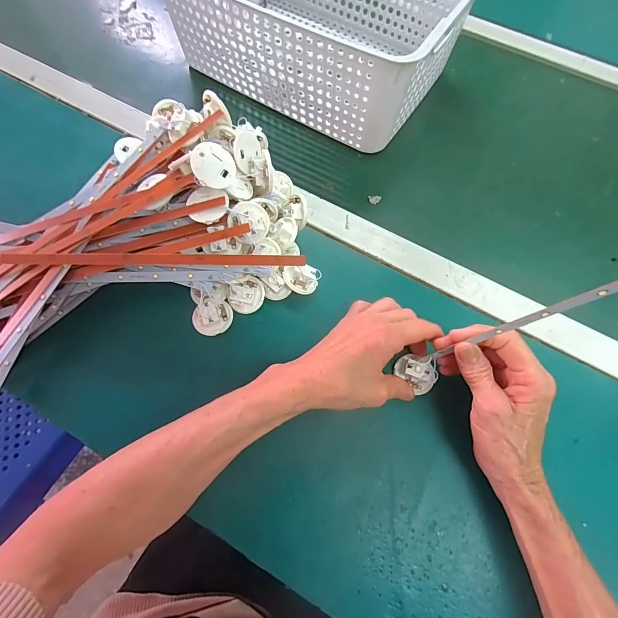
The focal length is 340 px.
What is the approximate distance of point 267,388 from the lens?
268 mm

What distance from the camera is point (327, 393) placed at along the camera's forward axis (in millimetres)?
261

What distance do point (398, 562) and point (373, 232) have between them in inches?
12.20

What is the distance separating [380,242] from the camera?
1.231 feet

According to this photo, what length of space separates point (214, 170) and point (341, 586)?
13.92 inches

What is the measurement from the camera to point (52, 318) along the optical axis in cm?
32.5

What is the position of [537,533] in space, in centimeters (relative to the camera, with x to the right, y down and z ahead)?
(16.4, 16.1, 24.1)

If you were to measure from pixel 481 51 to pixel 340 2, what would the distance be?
9.02 inches

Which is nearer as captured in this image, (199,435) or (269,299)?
(199,435)

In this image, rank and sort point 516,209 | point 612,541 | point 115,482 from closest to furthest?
point 115,482 → point 612,541 → point 516,209

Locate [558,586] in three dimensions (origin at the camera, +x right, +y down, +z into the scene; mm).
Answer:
(171, 190, 230)

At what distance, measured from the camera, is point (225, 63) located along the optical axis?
42.9 cm

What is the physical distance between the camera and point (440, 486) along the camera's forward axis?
29.0 cm

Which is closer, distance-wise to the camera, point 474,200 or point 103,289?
point 103,289

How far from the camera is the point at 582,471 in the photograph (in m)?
0.30

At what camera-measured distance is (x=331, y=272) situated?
0.36 metres

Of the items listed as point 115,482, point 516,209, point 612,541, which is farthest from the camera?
point 516,209

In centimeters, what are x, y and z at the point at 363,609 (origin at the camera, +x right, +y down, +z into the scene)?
(4.2, 23.1, 25.9)

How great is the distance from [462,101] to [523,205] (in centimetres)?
17.6

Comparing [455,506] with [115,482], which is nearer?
[115,482]

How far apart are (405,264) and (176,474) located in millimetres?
291

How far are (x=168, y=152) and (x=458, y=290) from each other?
0.33 m

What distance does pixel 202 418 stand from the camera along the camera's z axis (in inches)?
10.15
